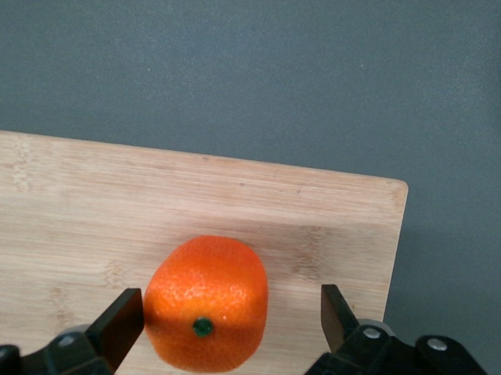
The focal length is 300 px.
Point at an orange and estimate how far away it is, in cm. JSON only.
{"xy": [207, 301], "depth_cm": 13.7}
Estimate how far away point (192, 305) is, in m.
0.136
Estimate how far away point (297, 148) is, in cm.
19.9
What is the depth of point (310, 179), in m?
0.190
